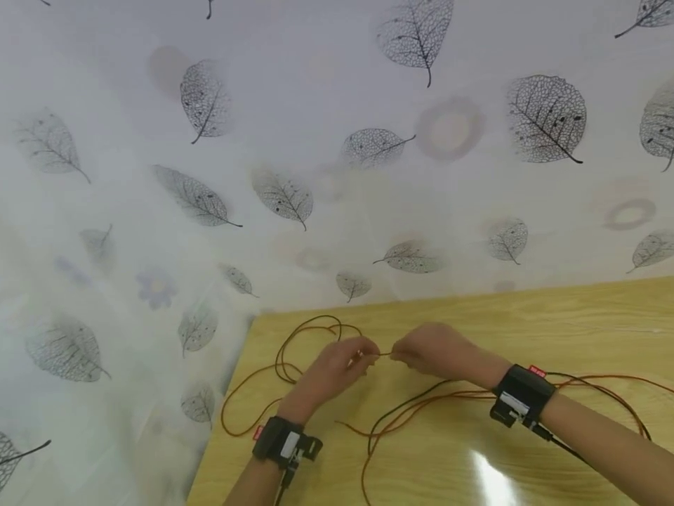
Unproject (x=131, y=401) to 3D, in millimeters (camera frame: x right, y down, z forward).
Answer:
(-306, 246, 505)

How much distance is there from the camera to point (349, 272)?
721 mm

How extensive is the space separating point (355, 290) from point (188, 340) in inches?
14.22

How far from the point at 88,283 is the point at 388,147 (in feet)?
1.590

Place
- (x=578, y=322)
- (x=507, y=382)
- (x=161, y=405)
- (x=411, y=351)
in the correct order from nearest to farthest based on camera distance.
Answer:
1. (x=507, y=382)
2. (x=411, y=351)
3. (x=161, y=405)
4. (x=578, y=322)

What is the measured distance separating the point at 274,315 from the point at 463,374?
496 mm

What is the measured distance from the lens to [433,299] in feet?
2.428

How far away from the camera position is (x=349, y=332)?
738 millimetres

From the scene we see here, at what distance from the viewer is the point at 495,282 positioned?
0.695 meters

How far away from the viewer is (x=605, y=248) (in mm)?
618

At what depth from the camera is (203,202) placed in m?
0.602

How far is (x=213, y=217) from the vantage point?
0.624 m

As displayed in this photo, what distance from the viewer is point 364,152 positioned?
51.8 cm

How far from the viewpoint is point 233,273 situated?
2.419 feet

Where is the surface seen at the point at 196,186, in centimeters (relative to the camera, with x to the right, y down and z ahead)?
(-24.2, -12.7, 57.8)

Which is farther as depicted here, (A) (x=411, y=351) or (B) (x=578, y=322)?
(B) (x=578, y=322)

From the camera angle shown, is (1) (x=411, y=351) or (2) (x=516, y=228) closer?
(1) (x=411, y=351)

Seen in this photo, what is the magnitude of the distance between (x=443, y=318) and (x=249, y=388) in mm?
431

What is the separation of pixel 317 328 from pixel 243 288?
0.657 ft

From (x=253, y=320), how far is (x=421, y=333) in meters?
0.481

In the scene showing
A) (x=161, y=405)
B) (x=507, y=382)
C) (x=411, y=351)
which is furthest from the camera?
(x=161, y=405)

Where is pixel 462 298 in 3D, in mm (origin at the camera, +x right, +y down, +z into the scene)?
(275, 111, 720)

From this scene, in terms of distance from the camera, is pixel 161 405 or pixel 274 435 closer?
pixel 274 435
